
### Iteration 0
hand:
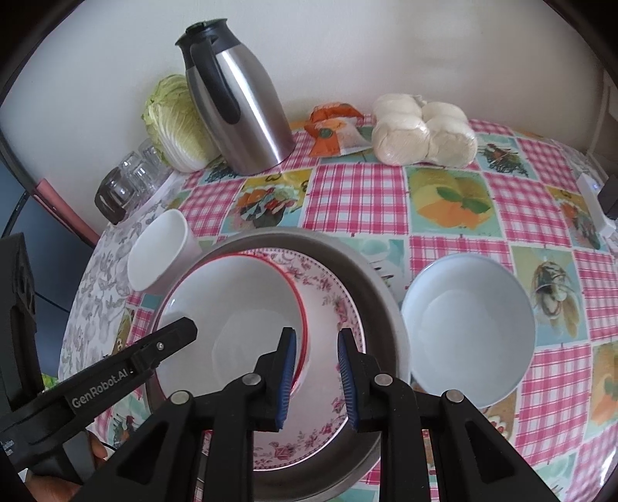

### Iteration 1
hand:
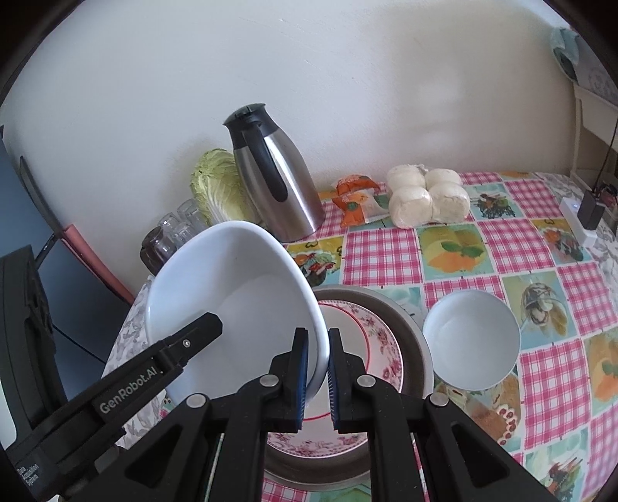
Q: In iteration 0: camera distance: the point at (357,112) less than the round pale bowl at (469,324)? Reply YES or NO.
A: NO.
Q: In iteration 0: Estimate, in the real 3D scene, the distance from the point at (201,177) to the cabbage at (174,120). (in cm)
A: About 14.0 cm.
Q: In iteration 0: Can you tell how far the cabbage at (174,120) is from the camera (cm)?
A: About 29.0 cm.
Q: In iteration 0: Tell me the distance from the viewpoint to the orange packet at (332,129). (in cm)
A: About 29.6 cm.
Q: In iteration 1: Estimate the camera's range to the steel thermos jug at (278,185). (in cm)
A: About 34.1 cm.
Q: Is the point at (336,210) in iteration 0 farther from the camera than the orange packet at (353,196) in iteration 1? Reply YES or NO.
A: NO.
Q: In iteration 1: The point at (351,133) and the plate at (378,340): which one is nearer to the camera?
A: The plate at (378,340).
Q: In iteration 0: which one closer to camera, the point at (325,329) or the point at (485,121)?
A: The point at (325,329).
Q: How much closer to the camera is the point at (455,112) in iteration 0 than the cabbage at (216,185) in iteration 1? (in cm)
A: 20.1 cm.
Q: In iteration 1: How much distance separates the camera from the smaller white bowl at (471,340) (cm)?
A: About 21.6 cm.
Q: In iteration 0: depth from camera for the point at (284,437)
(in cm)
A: About 14.1 cm.
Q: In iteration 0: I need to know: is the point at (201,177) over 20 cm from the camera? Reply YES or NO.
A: YES.
